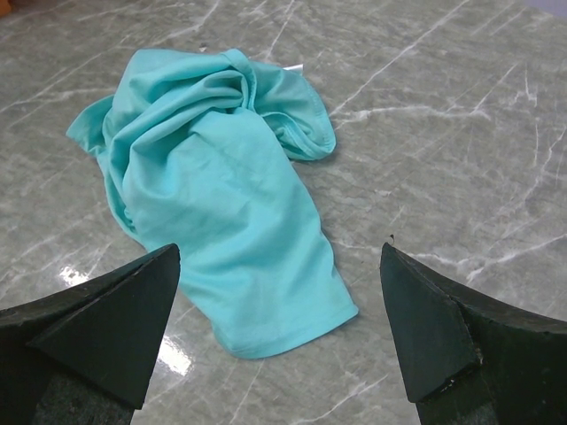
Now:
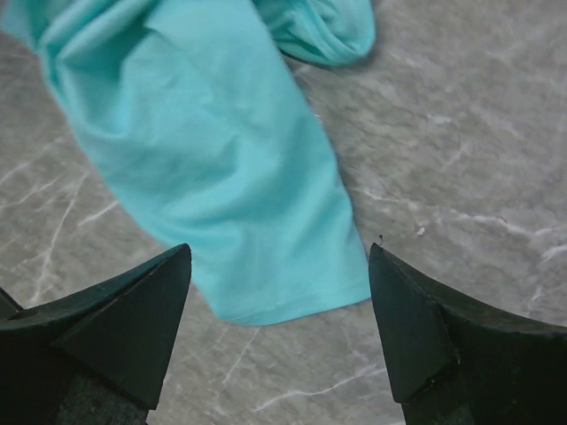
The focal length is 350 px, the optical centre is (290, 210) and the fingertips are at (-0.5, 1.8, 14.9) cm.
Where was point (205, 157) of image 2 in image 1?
[228, 214]
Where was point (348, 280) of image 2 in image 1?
[337, 305]
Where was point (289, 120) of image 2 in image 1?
[289, 186]
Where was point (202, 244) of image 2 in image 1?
[219, 285]
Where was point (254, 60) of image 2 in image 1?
[265, 150]
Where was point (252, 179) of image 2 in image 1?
[260, 231]
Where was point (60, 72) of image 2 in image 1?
[130, 154]
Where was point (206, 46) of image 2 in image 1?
[233, 141]
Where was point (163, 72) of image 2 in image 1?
[199, 158]
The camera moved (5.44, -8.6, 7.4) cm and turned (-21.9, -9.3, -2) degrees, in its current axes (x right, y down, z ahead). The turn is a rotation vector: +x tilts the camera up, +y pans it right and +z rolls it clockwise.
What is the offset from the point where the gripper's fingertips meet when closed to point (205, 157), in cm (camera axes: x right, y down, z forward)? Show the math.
In image 1: (228, 214)
Lens distortion: small
Without the rotation = (228, 214) rotated by (21.9, 9.3, 2) degrees = (286, 73)
Parallax in y = 73 - 157 = -84 px
Pixels from centre = 73 - 210 = -137 px
Depth = (focal length * move down - pixels from centre * move ahead) / parallax = (350 * (-8.6) - (-137) * 7.4) / (-84) = (-3010 - (-1013.8)) / (-84) = -1996.2 / (-84) = 23.8 cm
Right of the camera = (x - centre x) * depth / focal length = (205 - 290) * 23.8 / 350 = -5.8 cm
Down from the camera = (y - centre y) * depth / focal length = (157 - 210) * 23.8 / 350 = -3.6 cm
Offset = (right, down, depth) - fingertips = (-5.8, -3.6, 23.8) - (-0.5, 1.8, 14.9) = (-5.3, -5.4, 8.9) cm
Would closing now pinch that exact spot? no
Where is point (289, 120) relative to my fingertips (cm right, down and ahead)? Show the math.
In image 1: (289, 186)
Lens distortion: small
Without the rotation = (289, 186) rotated by (21.9, 9.3, 2) degrees = (354, 40)
Parallax in y = 40 - 120 = -80 px
Pixels from centre = 40 - 210 = -170 px
Depth = (focal length * move down - pixels from centre * move ahead) / parallax = (350 * (-8.6) - (-170) * 7.4) / (-80) = (-3010 - (-1258)) / (-80) = -1752 / (-80) = 21.9 cm
Right of the camera = (x - centre x) * depth / focal length = (289 - 290) * 21.9 / 350 = -0.1 cm
Down from the camera = (y - centre y) * depth / focal length = (120 - 210) * 21.9 / 350 = -5.6 cm
Offset = (right, down, depth) - fingertips = (-0.1, -5.6, 21.9) - (-0.5, 1.8, 14.9) = (0.4, -7.4, 7.0) cm
Would closing now pinch that exact spot? no
